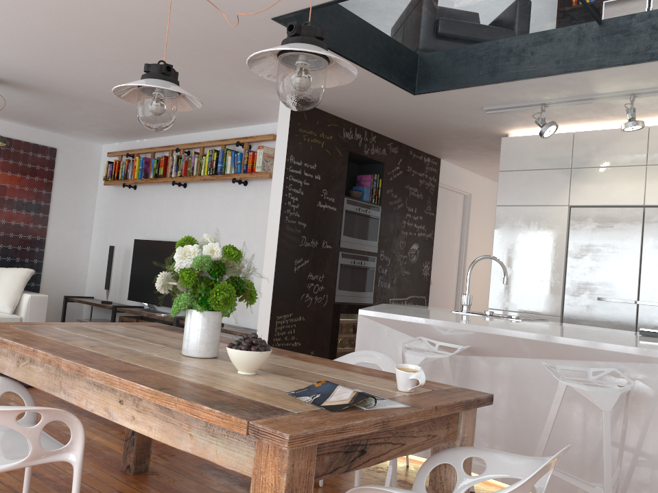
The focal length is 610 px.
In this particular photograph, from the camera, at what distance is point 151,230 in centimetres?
712

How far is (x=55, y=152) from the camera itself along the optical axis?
7.56m

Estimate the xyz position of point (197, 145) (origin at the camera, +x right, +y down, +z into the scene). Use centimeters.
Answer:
(-140, -108, 646)

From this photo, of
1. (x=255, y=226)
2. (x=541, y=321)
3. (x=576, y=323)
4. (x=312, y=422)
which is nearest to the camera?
(x=312, y=422)

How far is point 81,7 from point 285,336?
2.87 m

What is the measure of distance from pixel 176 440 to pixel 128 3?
2778 millimetres

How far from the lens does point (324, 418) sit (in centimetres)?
143

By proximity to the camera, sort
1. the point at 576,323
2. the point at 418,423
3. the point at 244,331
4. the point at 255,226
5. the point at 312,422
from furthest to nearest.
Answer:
the point at 255,226
the point at 244,331
the point at 576,323
the point at 418,423
the point at 312,422

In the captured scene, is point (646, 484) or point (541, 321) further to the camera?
point (541, 321)

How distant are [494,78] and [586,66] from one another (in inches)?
24.2

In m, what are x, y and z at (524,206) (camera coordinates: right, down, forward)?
(1.68, -0.34, 5.25)

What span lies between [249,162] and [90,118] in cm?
200

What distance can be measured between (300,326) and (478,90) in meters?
2.41

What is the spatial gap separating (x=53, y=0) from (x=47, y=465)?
2.57 meters

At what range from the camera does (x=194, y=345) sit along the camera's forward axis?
2149 millimetres

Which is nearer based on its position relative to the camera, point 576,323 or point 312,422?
point 312,422

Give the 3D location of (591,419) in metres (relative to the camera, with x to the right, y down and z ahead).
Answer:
(1.28, 0.85, 2.98)

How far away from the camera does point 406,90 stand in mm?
4555

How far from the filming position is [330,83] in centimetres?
217

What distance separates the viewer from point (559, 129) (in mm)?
5234

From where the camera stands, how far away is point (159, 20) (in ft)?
12.0

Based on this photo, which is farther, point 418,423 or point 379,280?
point 379,280

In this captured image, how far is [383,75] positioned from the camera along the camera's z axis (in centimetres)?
429
